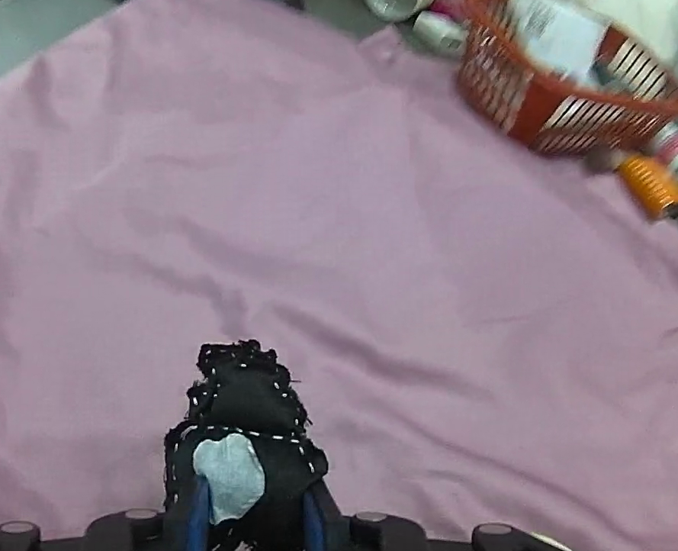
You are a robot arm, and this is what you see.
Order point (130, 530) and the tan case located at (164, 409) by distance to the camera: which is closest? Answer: not in the image
what is distance of point (36, 475) to the camera
Measure in cm. No need to be exact. Digits only. Answer: 20
What's the z-distance of the black stitched plush toy from the camera in cm? No need to be exact. Digits only. Answer: 13
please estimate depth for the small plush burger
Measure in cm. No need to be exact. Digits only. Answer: can't see any small plush burger
I'd like the distance from the camera to point (227, 96). Measure in cm. No need to be exact. Digits only. Answer: 34
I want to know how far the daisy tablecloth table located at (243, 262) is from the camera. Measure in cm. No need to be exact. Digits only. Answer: not in this picture
Depth reading at the pink sheet located at (264, 191) in cm? No need to be exact. Digits only. Answer: 30
